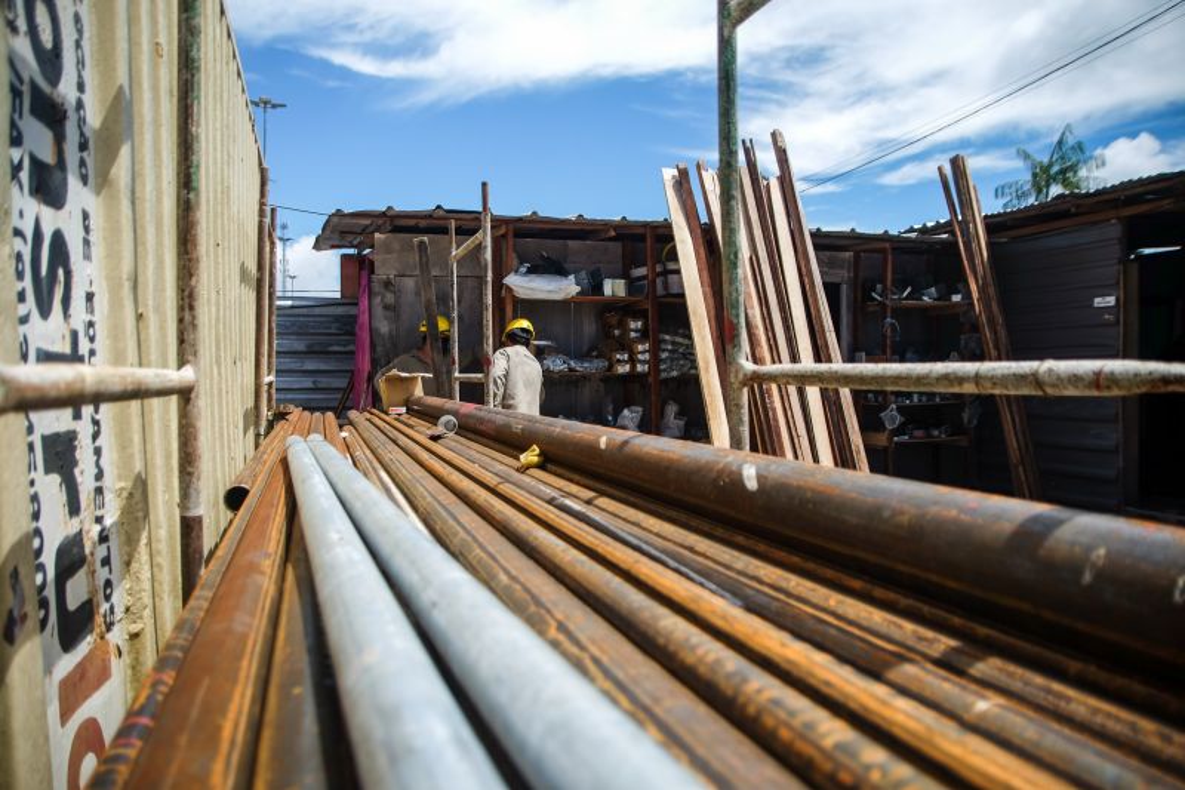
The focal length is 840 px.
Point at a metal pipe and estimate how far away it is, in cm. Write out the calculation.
Location: (691, 652)
Endpoints: (375, 421), (926, 786)
Span in pixels = sqrt((926 - 375)^2 + (786 - 421)^2) = 661 px
Real span: about 113.7 cm
Distance = focal length * real span / span in pixels = 840 * 113.7 / 661 = 144.5 cm
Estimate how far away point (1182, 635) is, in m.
1.41
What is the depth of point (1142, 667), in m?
1.46
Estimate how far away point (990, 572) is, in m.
1.56
